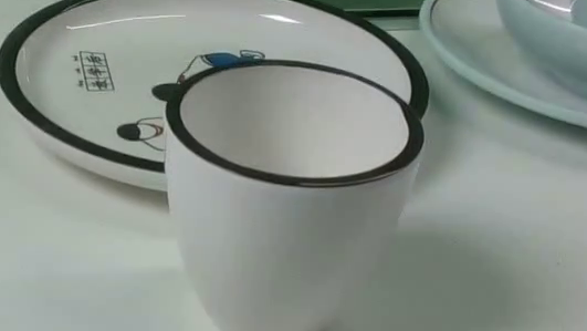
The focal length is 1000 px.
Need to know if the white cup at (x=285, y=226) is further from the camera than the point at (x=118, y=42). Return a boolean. False
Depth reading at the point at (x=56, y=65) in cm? 45.8 centimetres.
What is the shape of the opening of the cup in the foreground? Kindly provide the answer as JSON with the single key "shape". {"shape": "round"}
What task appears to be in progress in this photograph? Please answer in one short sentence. The task is not certain, but it may involve handling or arranging tableware.
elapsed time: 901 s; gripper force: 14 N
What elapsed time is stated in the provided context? 901 s
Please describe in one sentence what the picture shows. A white cup with a dark rim stands on a pale surface in front of a dark-rimmed white plate bearing cartoon-like drawings, with pale dishware partly visible at the upper right.
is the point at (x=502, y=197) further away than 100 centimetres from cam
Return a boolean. False
